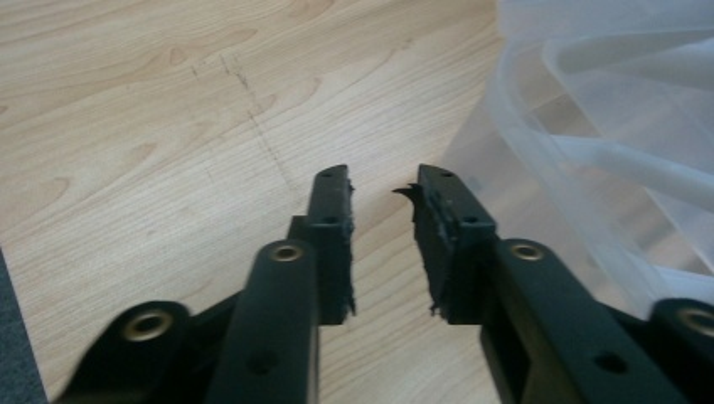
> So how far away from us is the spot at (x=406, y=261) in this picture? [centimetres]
~22.2 centimetres.
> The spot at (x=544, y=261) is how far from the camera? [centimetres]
~7.2 centimetres.
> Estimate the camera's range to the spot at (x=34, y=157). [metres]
~0.215 metres.
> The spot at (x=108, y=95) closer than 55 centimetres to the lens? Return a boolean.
True
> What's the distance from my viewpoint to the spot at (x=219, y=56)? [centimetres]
~25.5 centimetres.
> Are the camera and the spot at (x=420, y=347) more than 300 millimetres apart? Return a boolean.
False
